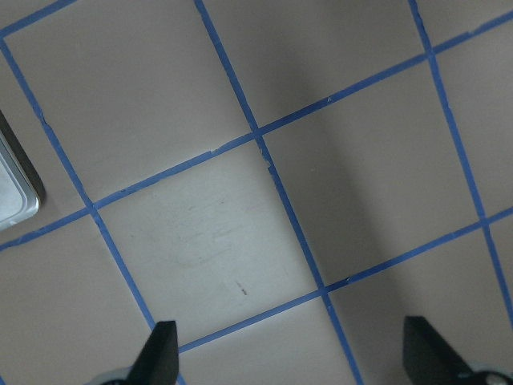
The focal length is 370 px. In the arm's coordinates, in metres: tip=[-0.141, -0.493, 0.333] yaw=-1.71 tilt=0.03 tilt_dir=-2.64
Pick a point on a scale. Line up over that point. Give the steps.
Scale: pixel (15, 190)
Spot straight below the gripper: (265, 202)
Gap right in the picture ≈ -0.305 m
Gap up in the picture ≈ 0.029 m
Picture right, in the arm's axes = (cos(yaw), sin(yaw)) = (cos(-1.71), sin(-1.71)) = (-0.139, -0.990)
Picture up, in the arm's axes = (-sin(yaw), cos(yaw)) = (0.990, -0.139)
Move = gap right · picture right + gap up · picture up = -0.305 · (-0.139, -0.990) + 0.029 · (0.990, -0.139) = (0.071, 0.298) m
New position = tip + move = (-0.141, -0.493) + (0.071, 0.298) = (-0.070, -0.195) m
Distance to move = √(0.071² + 0.298²) = 0.306 m
Lined up before the move (within 0.02 m)? 0.306 ≥ 0.02, so no
